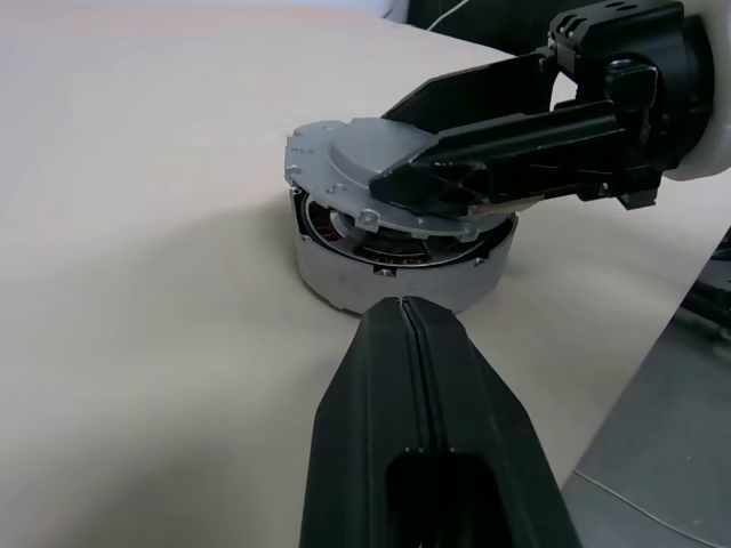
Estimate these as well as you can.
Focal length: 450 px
(1) does the motor housing at 400,257 exceed 250 mm in distance from the camera
Options: No | Yes
Solution: No
(2) What's the z-distance of the point at 353,234 from the camera?
Options: 160 mm | 306 mm
Solution: 160 mm
(3) Give me the range from the camera to the point at 584,394.
Options: 149 mm | 273 mm | 503 mm
Solution: 149 mm
(4) Depth reading at the point at 501,414?
Options: 130 mm | 64 mm | 31 mm | 15 mm
Solution: 64 mm
(5) Find the distance between the point at 483,321 and the camera.
Options: 169 mm | 308 mm | 93 mm
Solution: 169 mm
